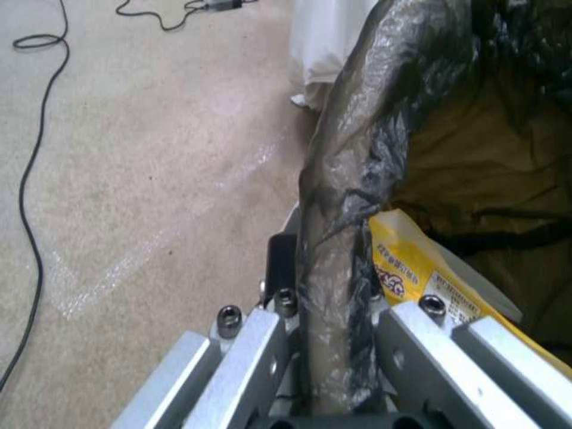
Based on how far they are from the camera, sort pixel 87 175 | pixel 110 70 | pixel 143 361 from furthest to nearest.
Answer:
pixel 110 70
pixel 87 175
pixel 143 361

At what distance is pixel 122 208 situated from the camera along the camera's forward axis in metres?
0.604

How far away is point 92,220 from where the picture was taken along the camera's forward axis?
57.9cm

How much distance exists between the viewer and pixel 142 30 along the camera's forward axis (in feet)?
3.511

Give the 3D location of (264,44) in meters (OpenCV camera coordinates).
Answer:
(-0.073, -0.495, 1.111)

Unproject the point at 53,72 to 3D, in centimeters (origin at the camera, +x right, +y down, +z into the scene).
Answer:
(-66.9, -31.7, 84.3)

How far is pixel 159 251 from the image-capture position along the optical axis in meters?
0.559

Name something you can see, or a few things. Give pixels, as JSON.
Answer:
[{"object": "dark liner bag", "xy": [351, 196]}]

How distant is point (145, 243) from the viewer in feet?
1.854

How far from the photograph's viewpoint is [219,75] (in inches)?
37.33

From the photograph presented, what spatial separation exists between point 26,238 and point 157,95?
441mm

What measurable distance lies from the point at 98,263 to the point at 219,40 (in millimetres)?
807

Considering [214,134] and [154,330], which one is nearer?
[154,330]

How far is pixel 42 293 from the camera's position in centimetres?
48.6

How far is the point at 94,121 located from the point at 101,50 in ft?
1.056

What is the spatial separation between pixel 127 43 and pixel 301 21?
0.717 meters

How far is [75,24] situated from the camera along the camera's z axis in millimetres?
1023

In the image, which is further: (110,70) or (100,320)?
(110,70)
